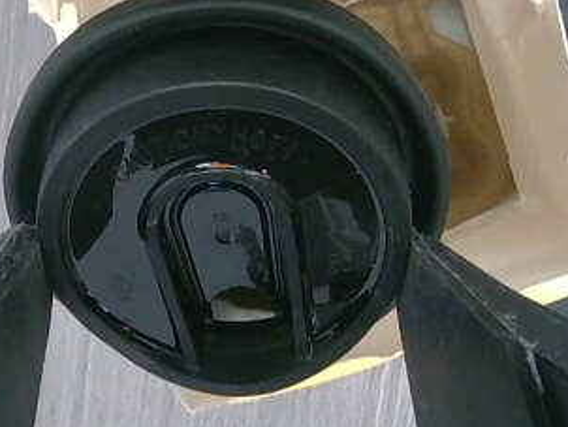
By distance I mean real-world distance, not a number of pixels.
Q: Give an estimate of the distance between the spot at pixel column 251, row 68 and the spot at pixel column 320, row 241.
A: 3.7 centimetres
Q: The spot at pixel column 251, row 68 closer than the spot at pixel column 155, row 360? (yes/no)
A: yes
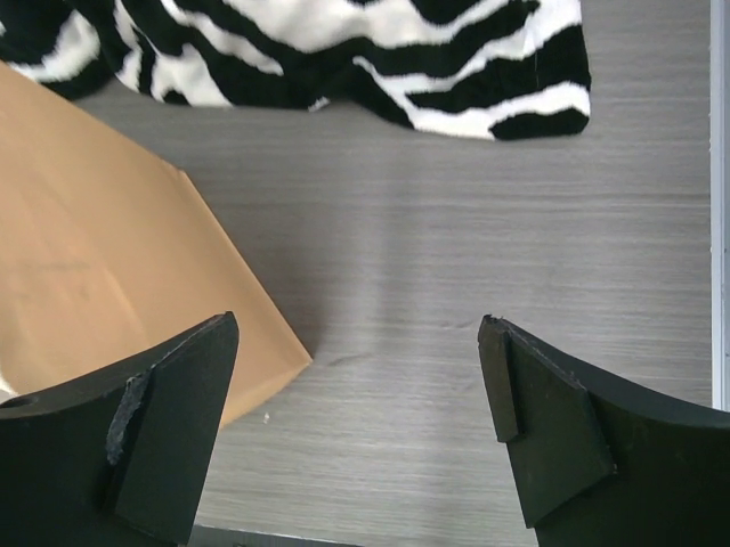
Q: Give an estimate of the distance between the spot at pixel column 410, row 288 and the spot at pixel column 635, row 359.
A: 18.7 centimetres
